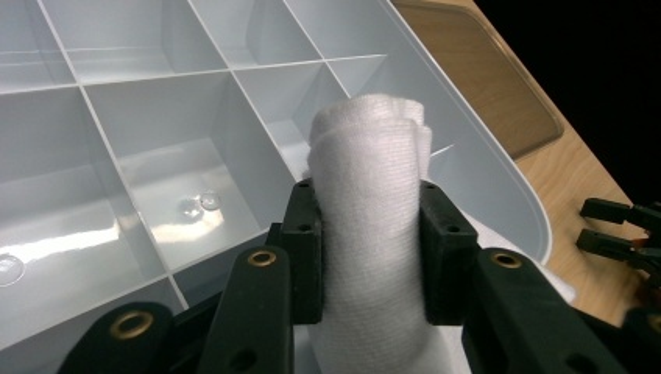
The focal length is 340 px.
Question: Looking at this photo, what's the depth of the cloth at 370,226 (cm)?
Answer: ~8.4 centimetres

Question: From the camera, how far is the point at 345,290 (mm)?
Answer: ~83 millimetres

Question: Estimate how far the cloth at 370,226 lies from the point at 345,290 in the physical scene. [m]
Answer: ~0.017 metres

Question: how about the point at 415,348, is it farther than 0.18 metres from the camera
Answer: no

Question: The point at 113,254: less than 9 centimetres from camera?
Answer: no

